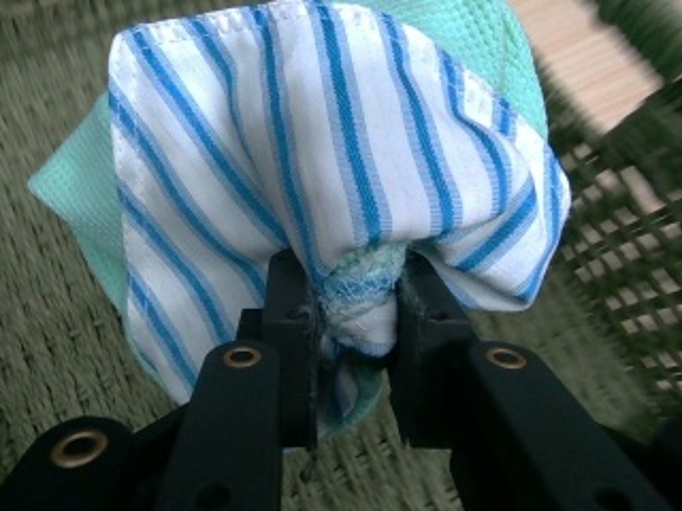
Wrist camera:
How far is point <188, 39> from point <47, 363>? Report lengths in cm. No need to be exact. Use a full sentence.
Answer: The vector from point <188, 39> to point <47, 363> has a length of 16 centimetres.
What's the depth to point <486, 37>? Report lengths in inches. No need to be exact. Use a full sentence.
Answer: The distance between the lens and point <486, 37> is 4 inches.
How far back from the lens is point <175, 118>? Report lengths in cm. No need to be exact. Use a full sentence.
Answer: The distance from the camera to point <175, 118> is 9 centimetres.
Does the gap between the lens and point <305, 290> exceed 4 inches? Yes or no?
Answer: no
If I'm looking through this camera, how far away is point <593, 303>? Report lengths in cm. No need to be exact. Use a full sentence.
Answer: Relative to the camera, point <593, 303> sits at a depth of 22 centimetres.
